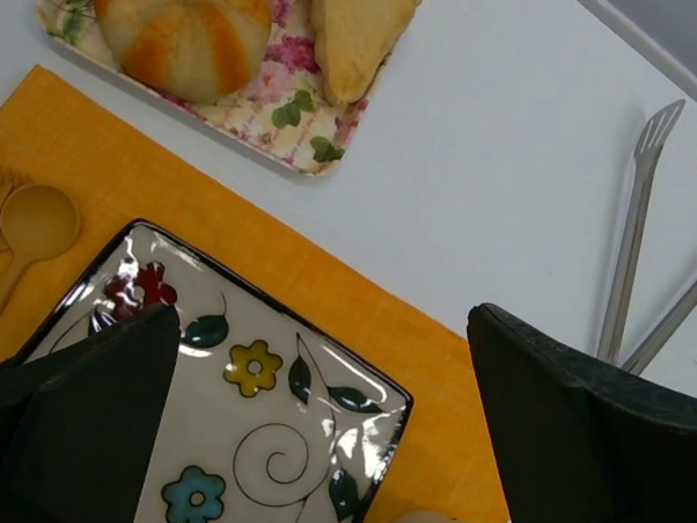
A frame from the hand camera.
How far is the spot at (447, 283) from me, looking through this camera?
Depth: 389mm.
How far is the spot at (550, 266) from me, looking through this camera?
Depth: 423mm.
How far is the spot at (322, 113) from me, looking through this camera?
Depth: 380mm.
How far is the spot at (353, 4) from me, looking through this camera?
Depth: 351mm.
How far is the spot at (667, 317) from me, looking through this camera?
Depth: 454mm.
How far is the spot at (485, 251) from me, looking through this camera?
Depth: 406mm.
